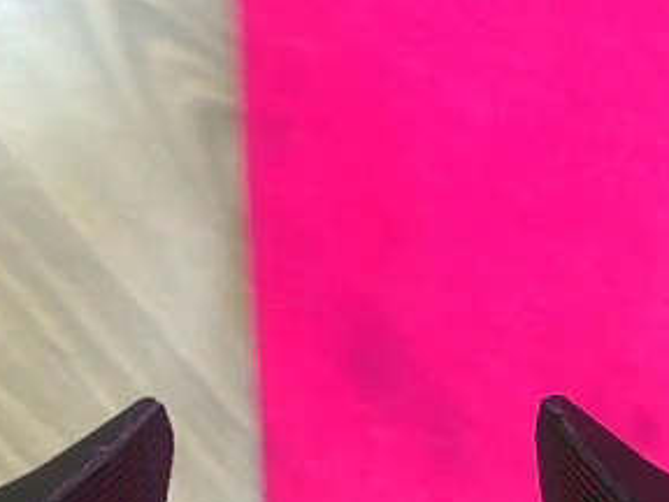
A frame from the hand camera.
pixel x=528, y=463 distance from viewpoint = 0.229 m
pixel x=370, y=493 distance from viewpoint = 0.230 m
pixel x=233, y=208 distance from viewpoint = 0.217 m
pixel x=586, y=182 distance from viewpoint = 0.212 m
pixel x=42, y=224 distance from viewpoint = 0.220 m
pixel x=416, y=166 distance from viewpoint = 0.210 m
